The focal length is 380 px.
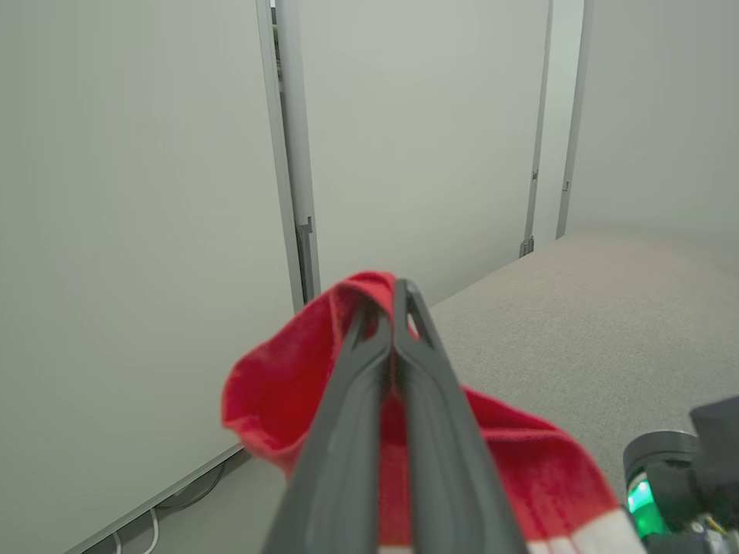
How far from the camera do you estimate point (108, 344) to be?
0.57 metres

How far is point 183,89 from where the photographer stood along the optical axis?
54.0 cm

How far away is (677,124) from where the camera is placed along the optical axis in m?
1.04

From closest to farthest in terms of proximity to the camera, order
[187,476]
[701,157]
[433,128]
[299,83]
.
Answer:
[299,83] → [187,476] → [433,128] → [701,157]

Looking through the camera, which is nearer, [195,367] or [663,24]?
[195,367]

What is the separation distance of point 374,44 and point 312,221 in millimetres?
365

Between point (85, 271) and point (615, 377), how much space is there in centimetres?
72.9

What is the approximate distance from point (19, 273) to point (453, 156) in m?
0.87

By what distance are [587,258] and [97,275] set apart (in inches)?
38.60

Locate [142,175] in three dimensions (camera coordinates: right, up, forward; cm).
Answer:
(-31.7, 14.4, 54.0)

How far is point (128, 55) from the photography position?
48.7 centimetres

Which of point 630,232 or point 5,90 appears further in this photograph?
point 630,232

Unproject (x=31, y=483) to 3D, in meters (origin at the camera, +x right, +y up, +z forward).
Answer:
(-0.485, -0.298, 0.555)

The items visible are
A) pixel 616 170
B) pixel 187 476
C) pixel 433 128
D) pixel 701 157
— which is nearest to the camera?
pixel 187 476

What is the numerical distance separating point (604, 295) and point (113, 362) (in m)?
0.86

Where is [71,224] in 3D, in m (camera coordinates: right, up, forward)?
(-0.386, 0.069, 0.504)

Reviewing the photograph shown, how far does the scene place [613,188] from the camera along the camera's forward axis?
1236 millimetres

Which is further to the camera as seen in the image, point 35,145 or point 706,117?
point 706,117

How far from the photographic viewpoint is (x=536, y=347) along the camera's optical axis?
21.56 inches

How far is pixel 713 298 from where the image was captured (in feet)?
2.21

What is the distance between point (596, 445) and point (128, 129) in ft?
2.28

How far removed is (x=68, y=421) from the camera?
56.7cm

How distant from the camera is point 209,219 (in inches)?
24.34
